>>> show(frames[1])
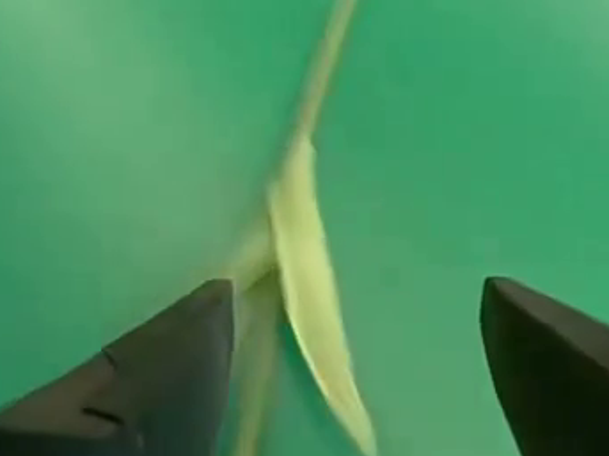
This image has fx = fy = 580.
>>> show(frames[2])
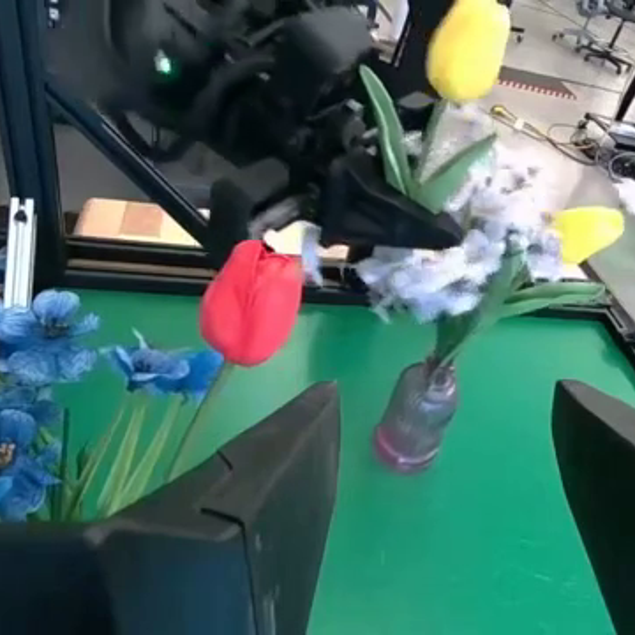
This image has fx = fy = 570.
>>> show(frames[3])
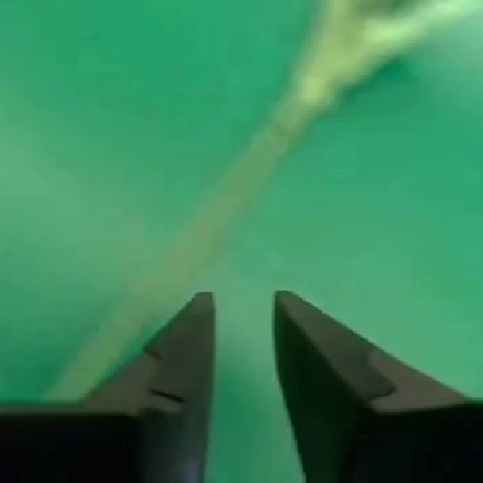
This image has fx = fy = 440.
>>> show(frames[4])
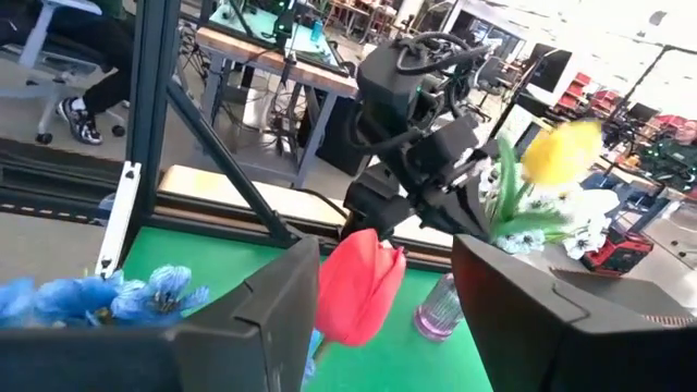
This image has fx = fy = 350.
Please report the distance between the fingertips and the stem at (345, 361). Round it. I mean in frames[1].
~10 centimeters

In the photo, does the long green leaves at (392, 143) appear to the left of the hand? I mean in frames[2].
yes

